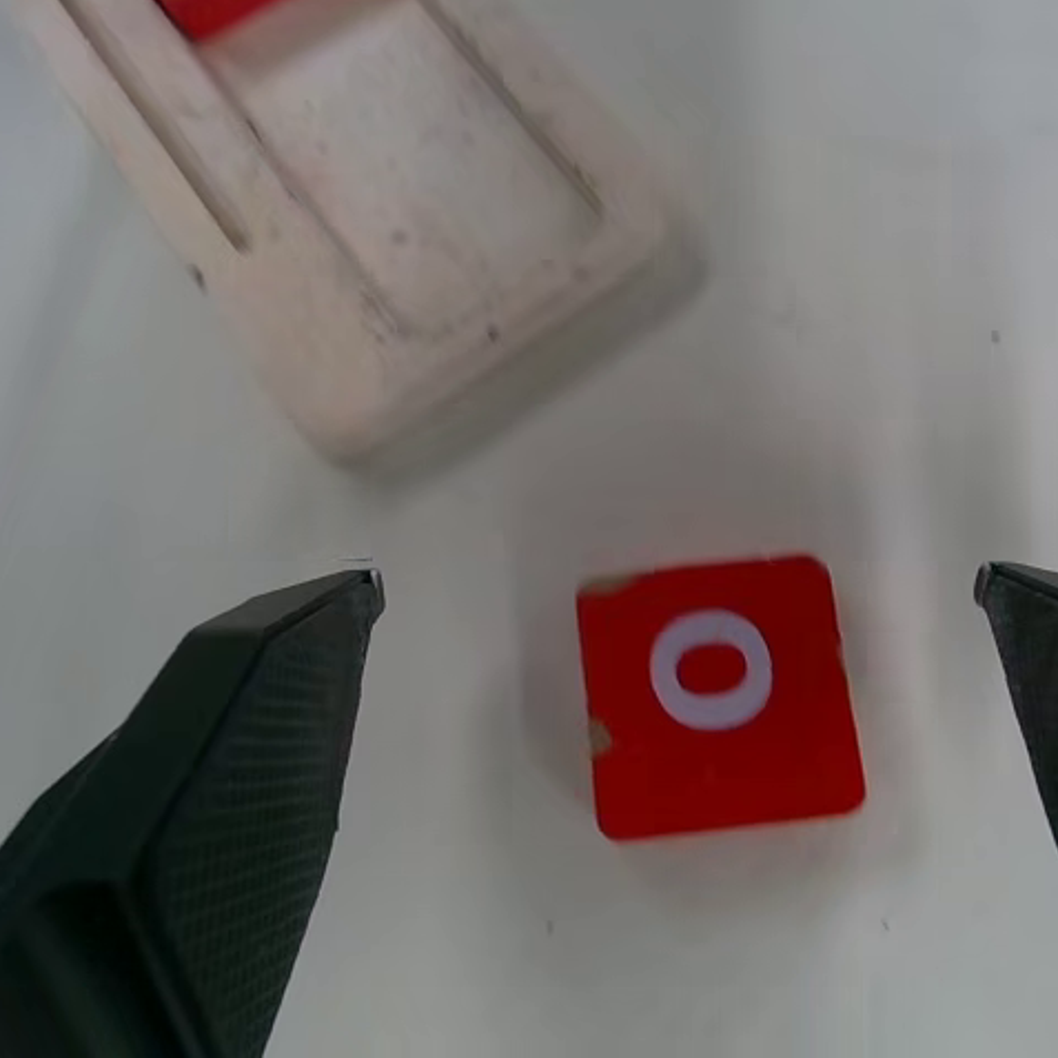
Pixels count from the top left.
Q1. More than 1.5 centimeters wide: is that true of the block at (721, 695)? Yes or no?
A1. Yes

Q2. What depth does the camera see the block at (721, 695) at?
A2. 108 millimeters

